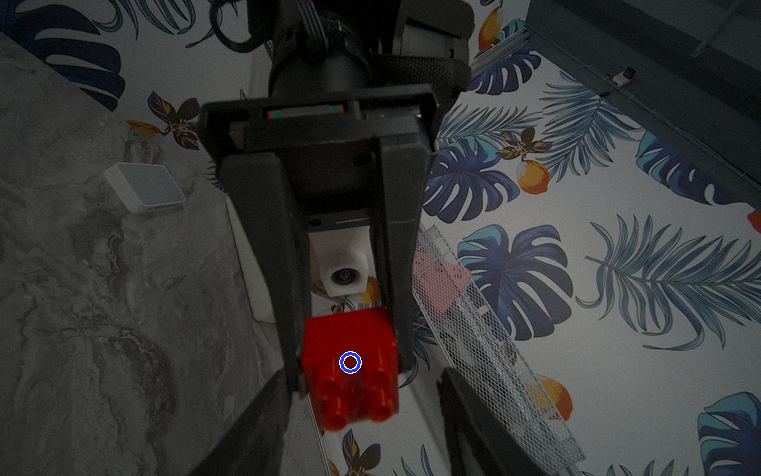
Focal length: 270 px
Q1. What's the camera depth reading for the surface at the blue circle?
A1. 9.4 cm

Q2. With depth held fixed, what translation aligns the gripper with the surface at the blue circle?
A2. 0.7 cm to the left; 0.8 cm up

